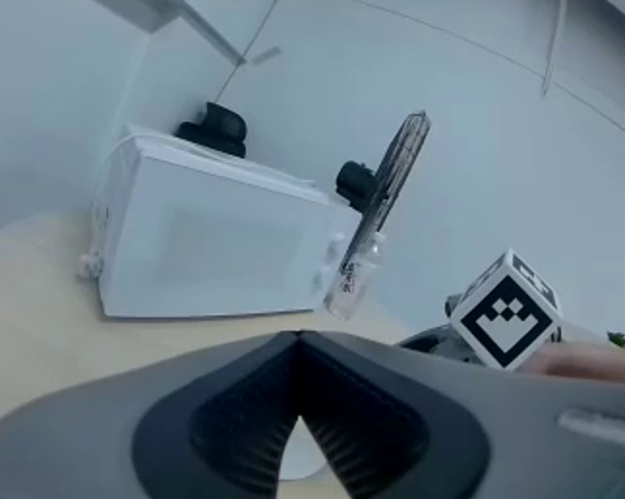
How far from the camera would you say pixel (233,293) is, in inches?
19.7 inches.
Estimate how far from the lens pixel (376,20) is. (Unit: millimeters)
Somewhere near 1411 millimeters.
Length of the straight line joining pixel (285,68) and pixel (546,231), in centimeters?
Straight line: 193.6 centimeters.
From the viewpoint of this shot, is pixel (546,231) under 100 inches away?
Yes.
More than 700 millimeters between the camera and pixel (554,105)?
Yes.
